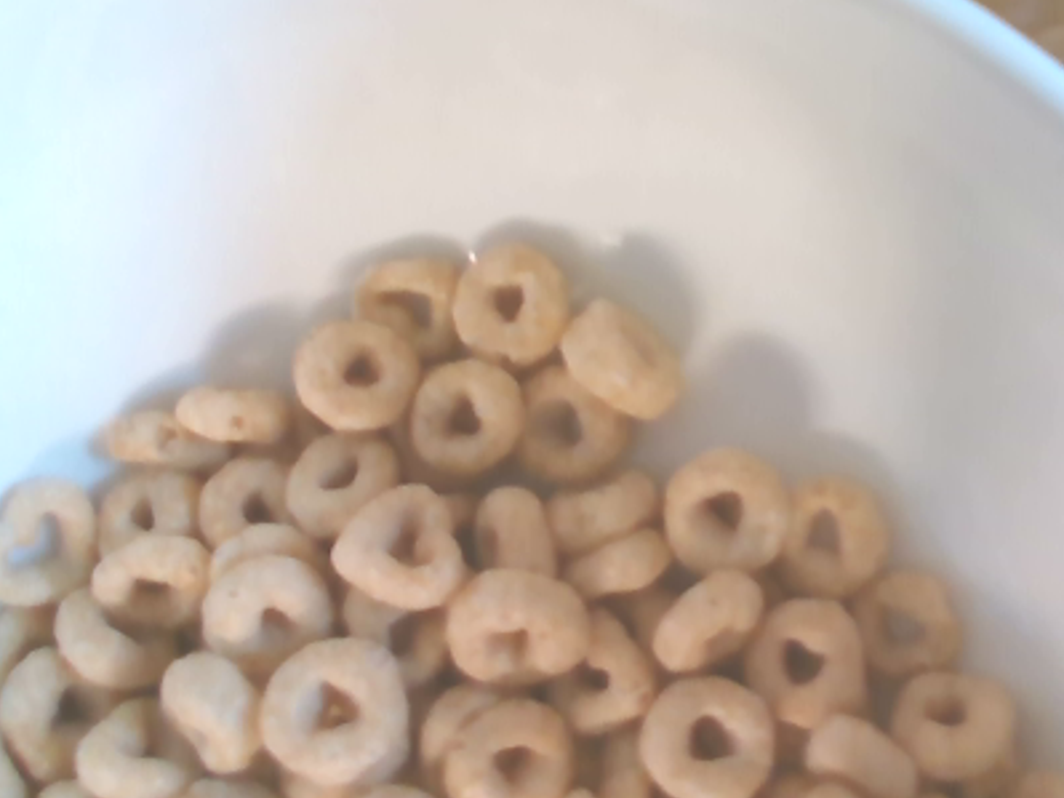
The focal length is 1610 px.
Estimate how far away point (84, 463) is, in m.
0.180
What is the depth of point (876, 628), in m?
0.166
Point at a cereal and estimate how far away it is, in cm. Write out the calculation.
Position in the image: (70, 537)
Endpoints: (29, 481), (29, 604)
Apparent span = 604 − 481 = 123 px
Physical span ≈ 1.3 cm
Distance from the camera = focal length × physical span ÷ apparent span = 1610 × 1.3 ÷ 123 = 17.0 cm
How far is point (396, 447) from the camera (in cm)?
17.6
